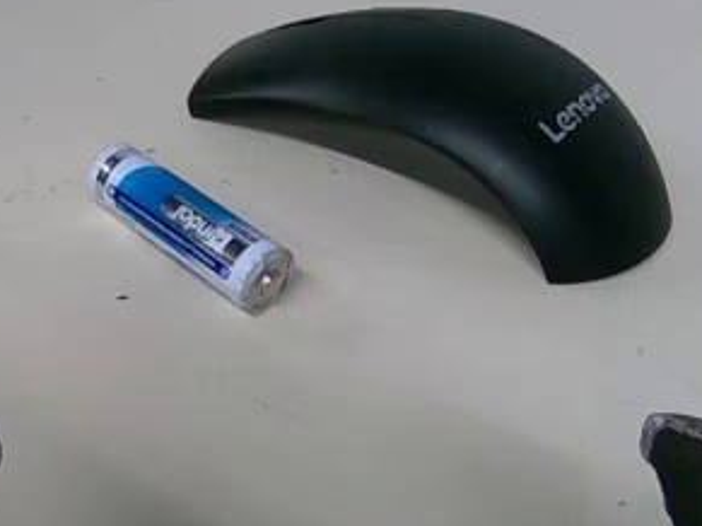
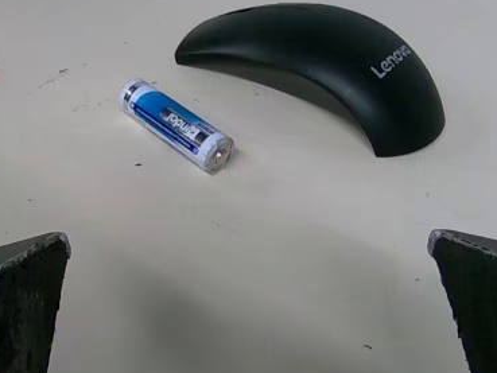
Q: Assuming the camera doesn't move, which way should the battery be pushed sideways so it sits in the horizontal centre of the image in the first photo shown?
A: Right.
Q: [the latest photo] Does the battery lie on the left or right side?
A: Left.
